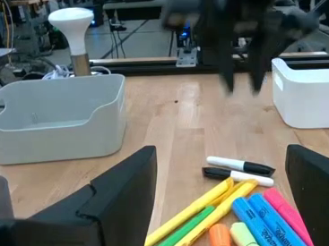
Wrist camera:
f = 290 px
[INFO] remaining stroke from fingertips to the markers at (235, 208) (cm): 14.4
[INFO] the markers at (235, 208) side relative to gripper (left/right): right
